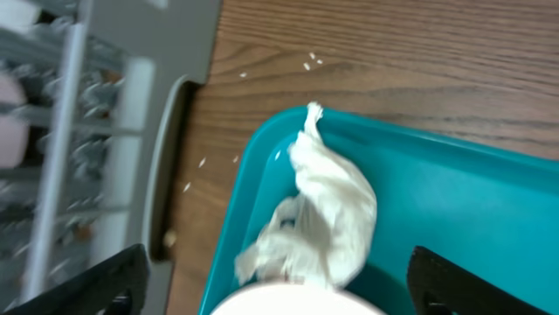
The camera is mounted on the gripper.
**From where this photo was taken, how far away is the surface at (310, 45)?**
about 210 mm

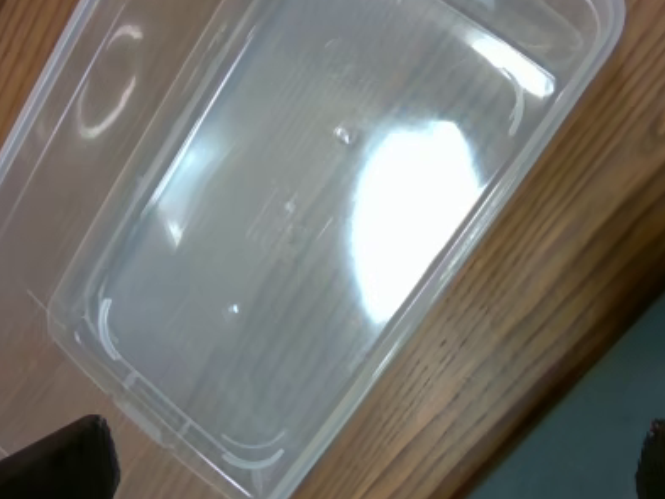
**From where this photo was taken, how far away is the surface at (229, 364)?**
about 334 mm

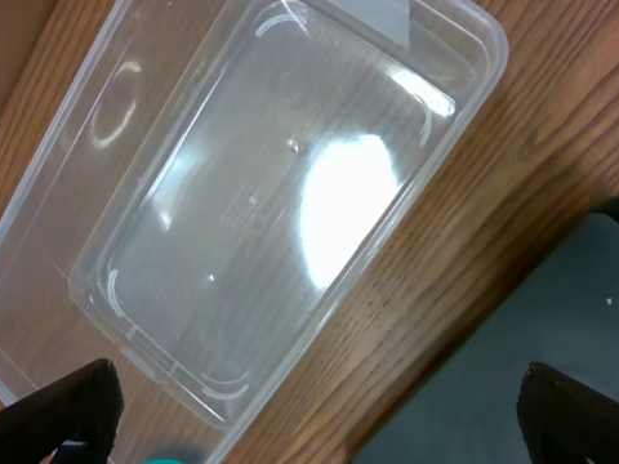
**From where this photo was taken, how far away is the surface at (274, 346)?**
about 317 mm

